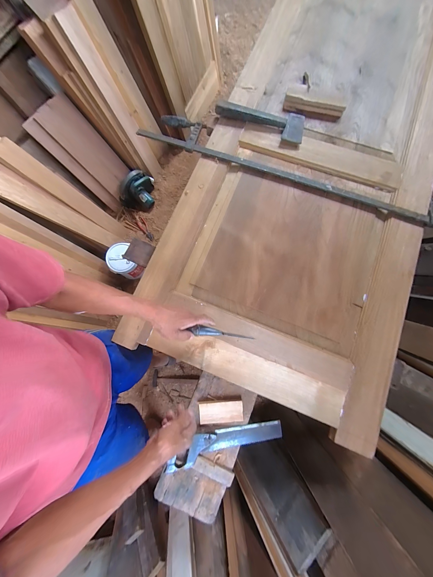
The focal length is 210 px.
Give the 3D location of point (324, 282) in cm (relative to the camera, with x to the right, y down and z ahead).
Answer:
(34.5, -1.9, 65.8)

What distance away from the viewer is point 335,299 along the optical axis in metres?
0.648

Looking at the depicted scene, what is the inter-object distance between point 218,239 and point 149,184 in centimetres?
106.5

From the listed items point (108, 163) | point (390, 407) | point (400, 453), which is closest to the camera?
point (400, 453)

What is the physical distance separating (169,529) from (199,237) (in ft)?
3.913

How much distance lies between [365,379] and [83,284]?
2.542 ft

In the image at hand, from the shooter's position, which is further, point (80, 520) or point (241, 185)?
point (241, 185)

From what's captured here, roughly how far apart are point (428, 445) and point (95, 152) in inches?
78.74

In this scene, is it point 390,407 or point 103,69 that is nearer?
point 390,407

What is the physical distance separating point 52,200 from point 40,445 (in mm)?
1174

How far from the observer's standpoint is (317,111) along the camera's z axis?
79.4 centimetres

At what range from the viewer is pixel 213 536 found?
76.0cm

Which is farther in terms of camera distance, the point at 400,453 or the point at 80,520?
the point at 400,453

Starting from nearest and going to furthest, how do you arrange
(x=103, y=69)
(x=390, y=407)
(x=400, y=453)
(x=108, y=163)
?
1. (x=400, y=453)
2. (x=390, y=407)
3. (x=103, y=69)
4. (x=108, y=163)

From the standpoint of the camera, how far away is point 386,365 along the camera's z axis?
0.589 metres

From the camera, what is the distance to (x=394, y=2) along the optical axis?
967 millimetres

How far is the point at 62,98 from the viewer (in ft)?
3.716

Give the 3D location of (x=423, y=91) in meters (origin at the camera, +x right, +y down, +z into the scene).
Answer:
(0.824, -0.786, 0.819)

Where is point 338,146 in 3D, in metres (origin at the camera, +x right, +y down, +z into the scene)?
(0.455, -0.532, 0.769)

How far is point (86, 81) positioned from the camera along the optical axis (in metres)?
1.045

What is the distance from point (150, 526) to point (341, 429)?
946 mm

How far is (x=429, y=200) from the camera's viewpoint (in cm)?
69.6

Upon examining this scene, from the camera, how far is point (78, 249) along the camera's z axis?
1.113m
